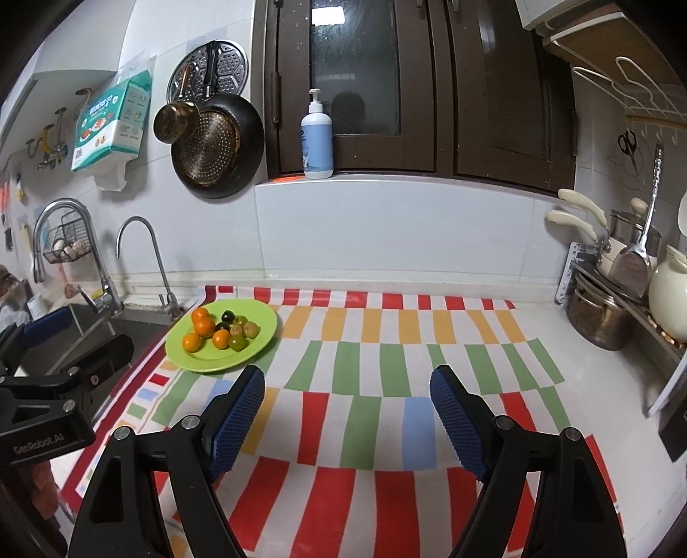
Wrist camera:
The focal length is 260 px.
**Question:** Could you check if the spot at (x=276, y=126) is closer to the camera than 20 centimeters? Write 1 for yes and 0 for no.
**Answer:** 0

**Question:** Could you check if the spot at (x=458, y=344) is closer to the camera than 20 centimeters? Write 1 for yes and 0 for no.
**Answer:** 0

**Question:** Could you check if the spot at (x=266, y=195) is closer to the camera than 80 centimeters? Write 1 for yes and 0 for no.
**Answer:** 1

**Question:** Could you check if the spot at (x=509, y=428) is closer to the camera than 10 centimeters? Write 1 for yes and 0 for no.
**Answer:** 1

